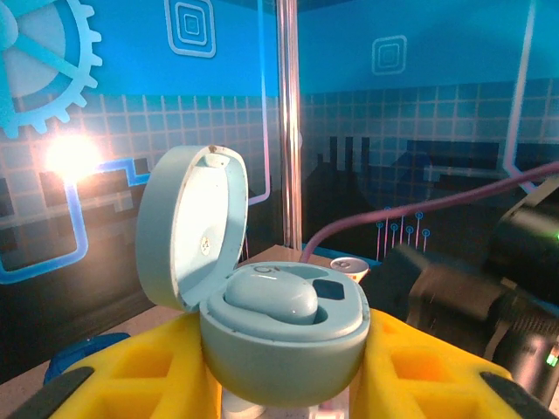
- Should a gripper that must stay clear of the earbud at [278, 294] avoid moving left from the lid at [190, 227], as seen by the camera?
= no
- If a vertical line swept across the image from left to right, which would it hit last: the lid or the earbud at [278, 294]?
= the earbud
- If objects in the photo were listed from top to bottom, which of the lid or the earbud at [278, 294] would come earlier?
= the lid
